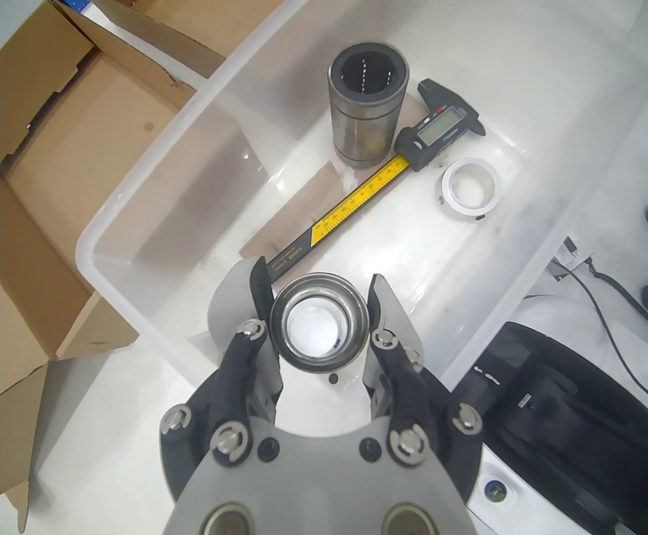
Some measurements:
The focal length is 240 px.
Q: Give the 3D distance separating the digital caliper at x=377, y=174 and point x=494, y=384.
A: Approximately 68.6 cm.
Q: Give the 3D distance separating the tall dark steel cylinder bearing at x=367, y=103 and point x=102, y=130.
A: Approximately 29.4 cm.
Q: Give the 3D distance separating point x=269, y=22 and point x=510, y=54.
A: Approximately 23.9 cm.
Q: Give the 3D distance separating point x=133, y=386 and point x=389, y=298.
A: Approximately 25.3 cm.
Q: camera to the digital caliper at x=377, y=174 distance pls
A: Approximately 20.5 cm.
